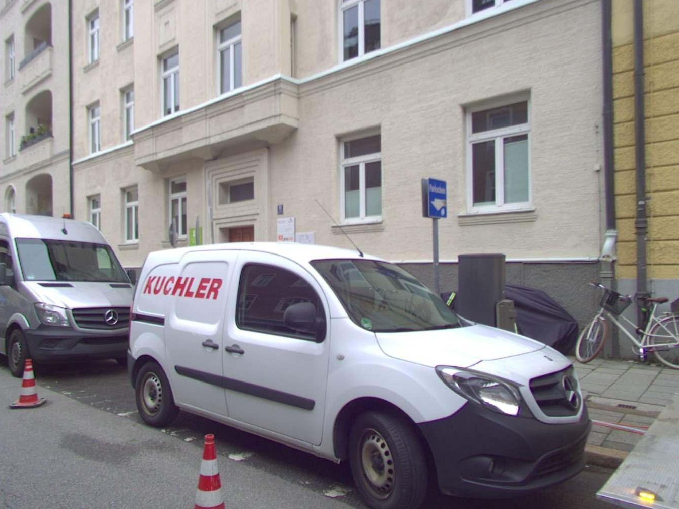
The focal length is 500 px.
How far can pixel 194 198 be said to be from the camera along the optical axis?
48.4ft

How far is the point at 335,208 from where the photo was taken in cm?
1156

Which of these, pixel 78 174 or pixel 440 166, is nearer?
pixel 440 166

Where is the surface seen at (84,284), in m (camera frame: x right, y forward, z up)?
(-3.89, 7.29, -0.44)

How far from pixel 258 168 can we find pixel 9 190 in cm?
1954

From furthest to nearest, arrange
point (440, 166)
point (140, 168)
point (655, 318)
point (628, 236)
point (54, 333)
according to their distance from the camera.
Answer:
1. point (140, 168)
2. point (440, 166)
3. point (628, 236)
4. point (655, 318)
5. point (54, 333)

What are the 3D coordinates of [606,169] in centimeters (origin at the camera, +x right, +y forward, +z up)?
(407, 827, 127)

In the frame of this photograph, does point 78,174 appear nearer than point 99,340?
No

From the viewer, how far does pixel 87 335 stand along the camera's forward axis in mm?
6796

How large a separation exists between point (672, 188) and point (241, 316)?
6811 millimetres

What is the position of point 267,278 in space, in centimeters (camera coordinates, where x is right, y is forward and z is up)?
(-58, 399, -19)

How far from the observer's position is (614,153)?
814 cm

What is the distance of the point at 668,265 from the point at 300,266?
637 cm

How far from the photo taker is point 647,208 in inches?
309

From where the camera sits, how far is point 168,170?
15.7m

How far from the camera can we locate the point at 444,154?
32.5ft

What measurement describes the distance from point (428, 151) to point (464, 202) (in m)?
1.23

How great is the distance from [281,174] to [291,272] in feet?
29.3

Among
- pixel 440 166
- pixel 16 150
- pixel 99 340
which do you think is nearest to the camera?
pixel 99 340

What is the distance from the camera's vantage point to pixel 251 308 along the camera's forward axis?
13.8 ft

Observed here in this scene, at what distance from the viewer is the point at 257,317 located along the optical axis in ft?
13.8

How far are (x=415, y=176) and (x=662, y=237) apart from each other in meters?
4.17

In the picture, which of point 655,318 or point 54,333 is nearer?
point 54,333
